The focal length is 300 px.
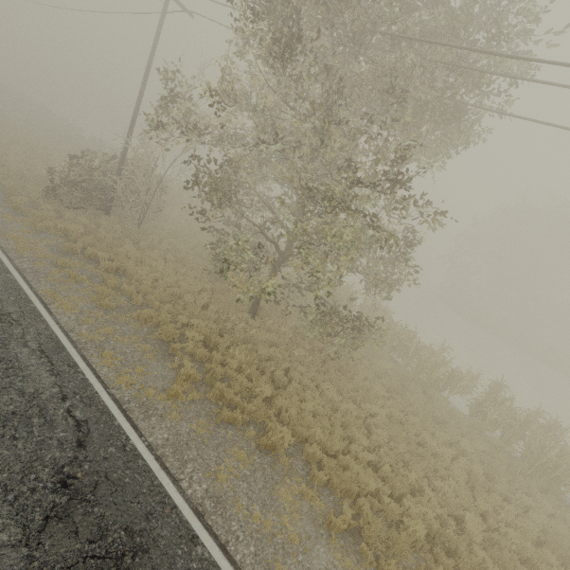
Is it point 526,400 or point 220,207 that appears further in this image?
point 526,400

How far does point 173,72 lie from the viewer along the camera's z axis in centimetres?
1020

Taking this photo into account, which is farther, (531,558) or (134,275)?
(134,275)

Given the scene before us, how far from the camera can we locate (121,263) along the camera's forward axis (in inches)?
534

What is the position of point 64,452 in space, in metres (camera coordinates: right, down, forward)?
(-4.26, 3.23, 6.00)

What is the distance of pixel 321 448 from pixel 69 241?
13702 millimetres

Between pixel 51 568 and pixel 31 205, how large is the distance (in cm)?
1679

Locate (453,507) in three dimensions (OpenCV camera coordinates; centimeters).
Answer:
(477, 631, 860)

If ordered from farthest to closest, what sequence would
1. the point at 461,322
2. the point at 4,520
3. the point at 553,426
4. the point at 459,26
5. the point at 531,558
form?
the point at 461,322
the point at 553,426
the point at 531,558
the point at 459,26
the point at 4,520

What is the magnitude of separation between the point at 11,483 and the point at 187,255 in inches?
514

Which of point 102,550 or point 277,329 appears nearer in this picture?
point 102,550

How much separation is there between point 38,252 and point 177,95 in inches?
323

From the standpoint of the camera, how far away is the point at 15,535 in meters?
4.71

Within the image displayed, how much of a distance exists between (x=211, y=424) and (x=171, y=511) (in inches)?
91.1

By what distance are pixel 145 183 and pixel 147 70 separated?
5835 millimetres

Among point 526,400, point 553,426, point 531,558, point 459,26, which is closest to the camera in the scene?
point 459,26

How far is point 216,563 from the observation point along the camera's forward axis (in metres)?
5.42

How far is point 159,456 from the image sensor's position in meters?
6.81

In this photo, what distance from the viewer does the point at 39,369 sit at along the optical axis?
7376 millimetres

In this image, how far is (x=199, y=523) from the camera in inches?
232
